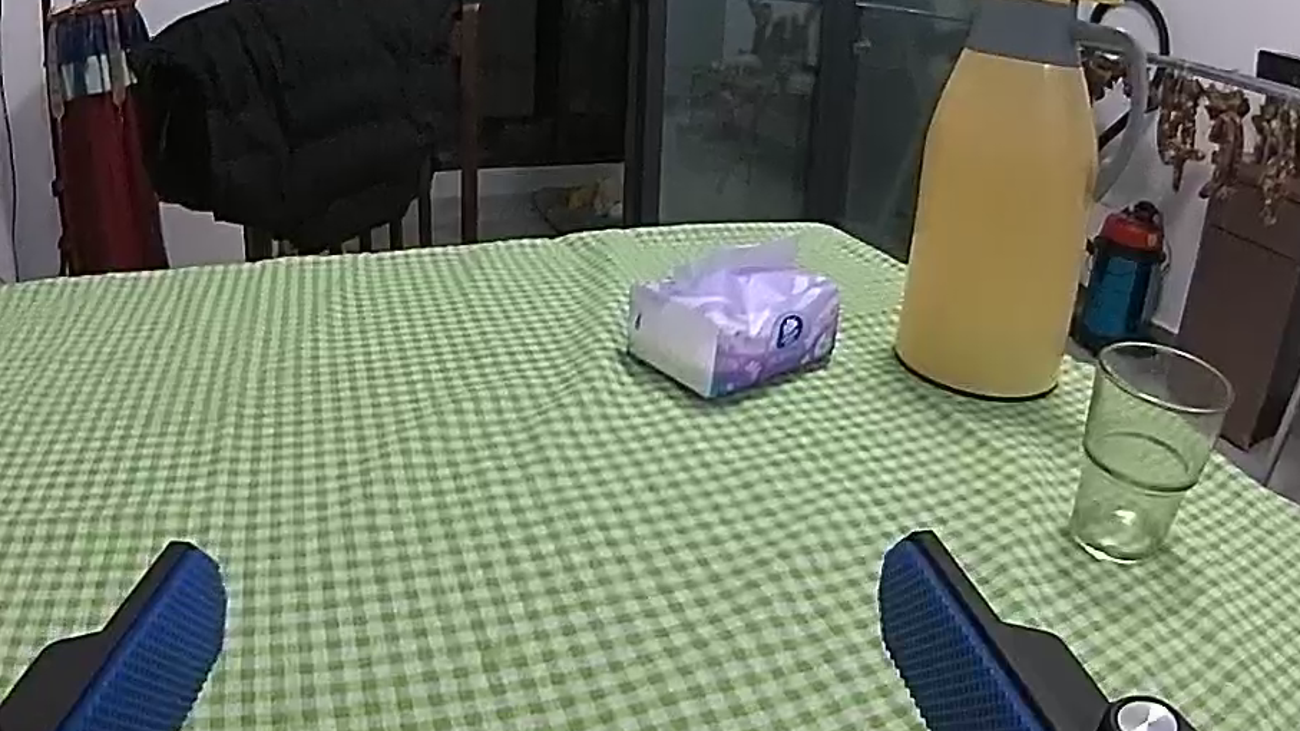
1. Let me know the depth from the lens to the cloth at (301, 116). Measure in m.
1.187 m.
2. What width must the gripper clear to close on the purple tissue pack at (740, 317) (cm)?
9.8 cm.
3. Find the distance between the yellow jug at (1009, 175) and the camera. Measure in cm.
54.0 cm.
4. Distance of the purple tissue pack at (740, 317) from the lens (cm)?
57.7 cm.
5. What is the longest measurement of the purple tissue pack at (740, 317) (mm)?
155 mm.
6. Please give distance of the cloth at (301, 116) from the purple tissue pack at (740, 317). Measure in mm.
820 mm.
